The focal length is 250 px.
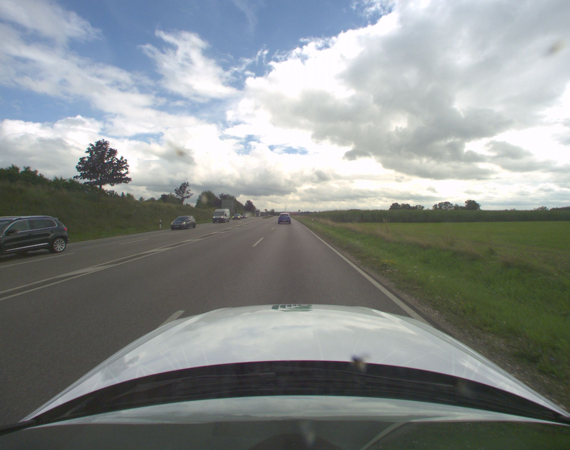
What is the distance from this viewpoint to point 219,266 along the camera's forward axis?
23.8ft

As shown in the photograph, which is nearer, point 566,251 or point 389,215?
point 566,251

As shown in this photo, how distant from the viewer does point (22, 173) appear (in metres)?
25.7

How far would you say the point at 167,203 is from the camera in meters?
46.9

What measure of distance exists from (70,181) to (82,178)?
13.9 ft

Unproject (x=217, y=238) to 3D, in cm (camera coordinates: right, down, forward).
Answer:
(-421, 85, 1554)

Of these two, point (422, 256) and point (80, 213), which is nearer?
point (422, 256)

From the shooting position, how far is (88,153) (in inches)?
1040

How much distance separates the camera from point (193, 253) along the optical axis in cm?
986

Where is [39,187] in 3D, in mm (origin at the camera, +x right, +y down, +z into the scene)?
(-23257, -3502, 23597)

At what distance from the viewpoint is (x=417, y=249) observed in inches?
401

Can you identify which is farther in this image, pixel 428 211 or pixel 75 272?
pixel 428 211

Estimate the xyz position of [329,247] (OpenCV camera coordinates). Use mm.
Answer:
(2014, 984, 11070)

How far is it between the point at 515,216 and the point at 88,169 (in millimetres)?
72281

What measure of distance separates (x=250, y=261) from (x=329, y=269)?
2602 millimetres

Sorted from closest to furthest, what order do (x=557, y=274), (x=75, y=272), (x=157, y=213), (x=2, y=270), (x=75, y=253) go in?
(x=557, y=274) < (x=75, y=272) < (x=2, y=270) < (x=75, y=253) < (x=157, y=213)

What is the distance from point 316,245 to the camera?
12.0 m

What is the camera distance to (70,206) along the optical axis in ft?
76.2

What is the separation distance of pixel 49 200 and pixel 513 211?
81587 mm

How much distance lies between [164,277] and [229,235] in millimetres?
11523

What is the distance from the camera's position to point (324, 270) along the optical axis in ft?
22.0

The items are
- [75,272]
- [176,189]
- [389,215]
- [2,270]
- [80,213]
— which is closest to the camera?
[75,272]

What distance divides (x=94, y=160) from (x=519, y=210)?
7968 centimetres
